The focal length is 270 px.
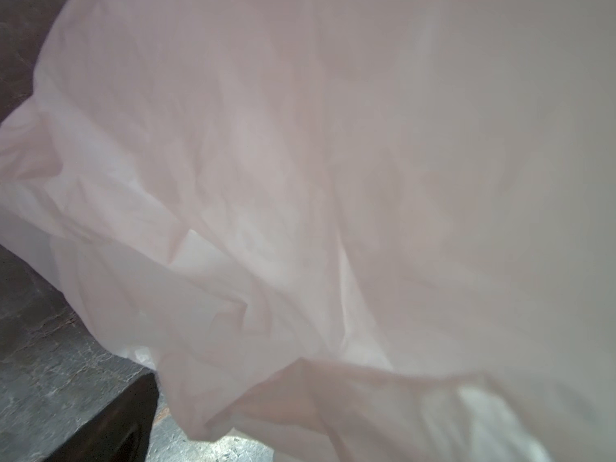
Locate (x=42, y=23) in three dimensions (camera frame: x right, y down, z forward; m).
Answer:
(-0.197, -0.145, 0.192)

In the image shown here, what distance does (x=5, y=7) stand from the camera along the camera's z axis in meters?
0.182

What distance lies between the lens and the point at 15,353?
0.503 feet

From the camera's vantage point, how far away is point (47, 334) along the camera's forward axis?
16.2 centimetres

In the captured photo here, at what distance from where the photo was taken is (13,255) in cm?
16.0

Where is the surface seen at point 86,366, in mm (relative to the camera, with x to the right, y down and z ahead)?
(-143, 82, 168)

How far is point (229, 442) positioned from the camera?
201 mm

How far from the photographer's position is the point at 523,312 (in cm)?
20.3

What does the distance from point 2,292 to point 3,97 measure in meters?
0.123

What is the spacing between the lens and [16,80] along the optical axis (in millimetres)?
178

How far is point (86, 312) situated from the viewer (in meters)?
0.169

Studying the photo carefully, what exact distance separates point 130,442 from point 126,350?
0.400 feet

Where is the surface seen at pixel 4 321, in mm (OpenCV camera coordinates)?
(-182, 51, 153)

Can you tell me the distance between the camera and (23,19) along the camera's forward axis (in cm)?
18.6
